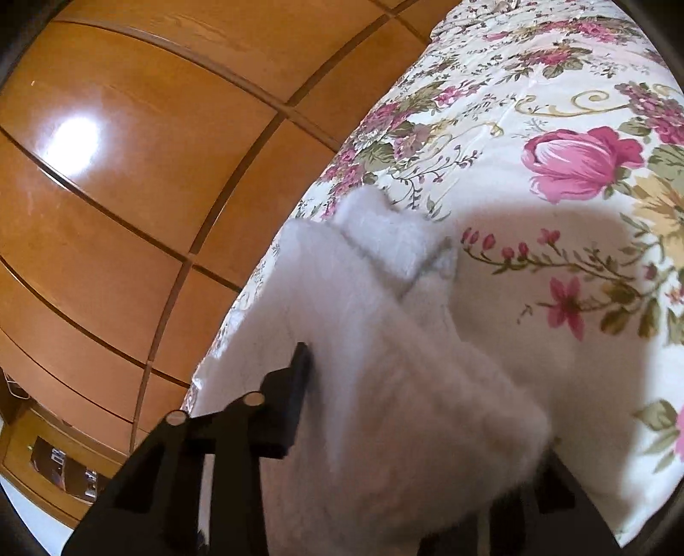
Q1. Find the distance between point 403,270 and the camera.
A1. 124 millimetres.

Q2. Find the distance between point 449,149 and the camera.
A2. 162 millimetres.

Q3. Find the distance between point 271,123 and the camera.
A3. 443 millimetres.

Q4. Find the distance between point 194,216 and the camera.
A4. 481 millimetres.

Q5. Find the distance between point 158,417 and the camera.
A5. 686 millimetres.

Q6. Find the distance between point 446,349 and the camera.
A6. 91 millimetres.

